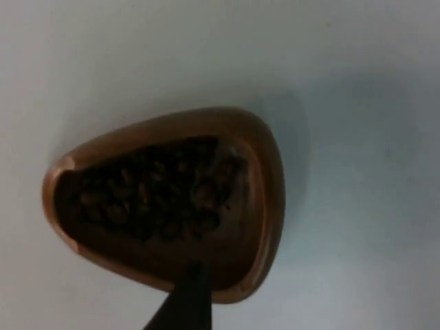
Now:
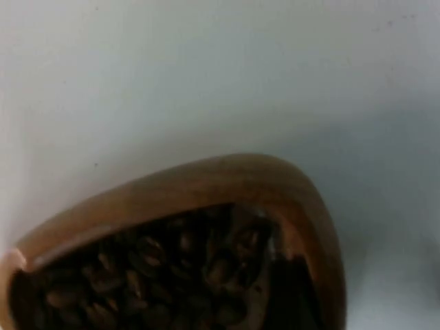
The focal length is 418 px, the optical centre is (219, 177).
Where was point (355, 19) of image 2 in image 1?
[312, 24]
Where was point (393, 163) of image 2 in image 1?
[335, 124]
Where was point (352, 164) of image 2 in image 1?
[307, 124]
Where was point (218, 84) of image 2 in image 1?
[218, 64]
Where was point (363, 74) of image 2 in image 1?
[316, 62]
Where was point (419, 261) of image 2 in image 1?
[351, 194]
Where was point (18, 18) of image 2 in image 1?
[80, 12]
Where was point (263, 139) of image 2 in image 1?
[247, 104]
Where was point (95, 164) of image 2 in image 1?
[128, 118]
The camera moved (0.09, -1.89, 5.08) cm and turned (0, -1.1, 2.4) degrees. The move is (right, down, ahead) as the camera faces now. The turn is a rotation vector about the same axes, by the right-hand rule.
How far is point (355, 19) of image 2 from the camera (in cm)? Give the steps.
Match in image 1: (312, 24)
Lens distortion: small
Corrected for the turn = (312, 24) rotated by (0, 1.1, -2.4) degrees = (314, 19)
Disparity in x = 314 − 355 = -41 px
Pixels from centre = 314 − 219 = 95 px
Depth = (focal length × move right − pixels from centre × move ahead) ÷ disparity = (418 × 0.09 − 95 × 5.08) ÷ (-41) = (37.62 − 482.6) ÷ (-41) = -444.98 ÷ (-41) = 10.9 cm
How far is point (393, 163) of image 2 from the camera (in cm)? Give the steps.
Match in image 1: (335, 124)
Lens distortion: small
Corrected for the turn = (335, 124) rotated by (0, 1.1, -2.4) degrees = (341, 119)
Disparity in x = 341 − 393 = -52 px
Pixels from centre = 341 − 219 = 122 px
Depth = (focal length × move right − pixels from centre × move ahead) ÷ disparity = (418 × 0.09 − 122 × 5.08) ÷ (-52) = (37.62 − 619.76) ÷ (-52) = -582.14 ÷ (-52) = 11.2 cm
